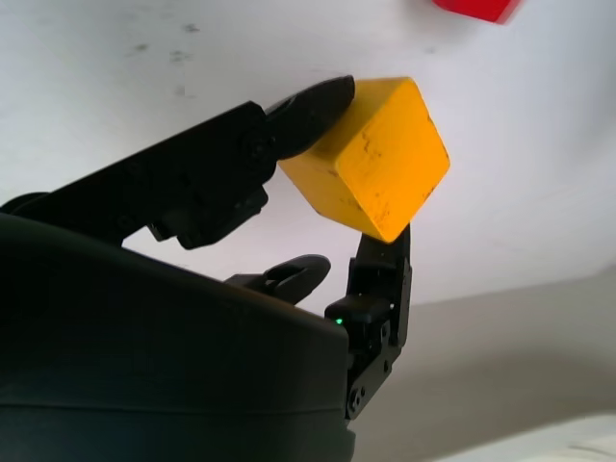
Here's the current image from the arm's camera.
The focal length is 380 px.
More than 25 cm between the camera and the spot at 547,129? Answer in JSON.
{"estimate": true}
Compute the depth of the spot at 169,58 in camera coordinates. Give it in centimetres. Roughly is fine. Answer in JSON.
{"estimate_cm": 22}
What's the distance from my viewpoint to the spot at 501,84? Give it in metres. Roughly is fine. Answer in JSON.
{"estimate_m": 0.30}
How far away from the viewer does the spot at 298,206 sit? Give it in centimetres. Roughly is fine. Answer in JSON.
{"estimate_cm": 38}
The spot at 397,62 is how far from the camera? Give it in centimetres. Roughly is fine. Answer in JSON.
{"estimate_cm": 26}
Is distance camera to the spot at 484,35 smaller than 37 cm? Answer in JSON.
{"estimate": true}
